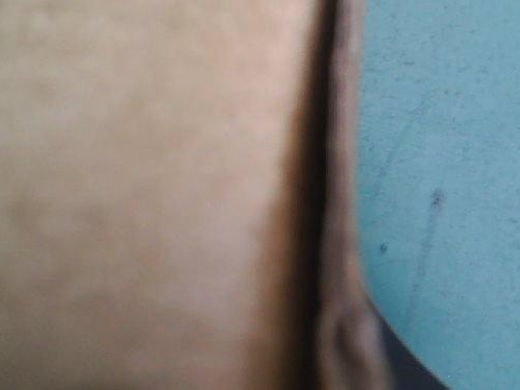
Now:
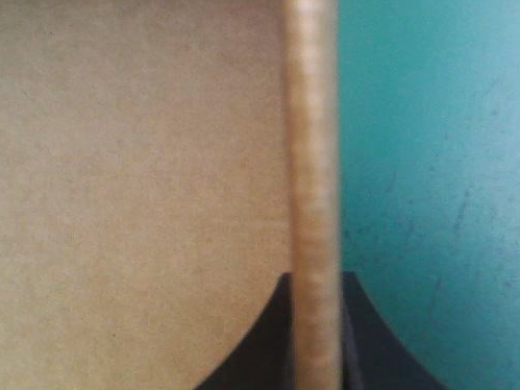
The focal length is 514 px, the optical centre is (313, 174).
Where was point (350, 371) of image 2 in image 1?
on the gripper
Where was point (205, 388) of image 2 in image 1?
on the gripper
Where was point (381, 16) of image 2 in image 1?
out of view
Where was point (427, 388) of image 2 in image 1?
on the gripper
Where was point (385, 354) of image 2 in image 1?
on the gripper
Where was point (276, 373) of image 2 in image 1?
on the gripper
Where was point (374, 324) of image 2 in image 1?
on the gripper
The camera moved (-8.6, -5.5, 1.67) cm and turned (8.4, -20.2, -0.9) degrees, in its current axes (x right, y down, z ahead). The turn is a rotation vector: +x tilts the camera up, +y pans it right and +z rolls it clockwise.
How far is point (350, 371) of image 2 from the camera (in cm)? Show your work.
In image 1: it moves with the camera, so can't triangulate
Depth by eye ≈ 8.2 cm
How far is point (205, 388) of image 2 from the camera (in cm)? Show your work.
In image 1: it moves with the camera, so can't triangulate
Depth by eye ≈ 7.4 cm
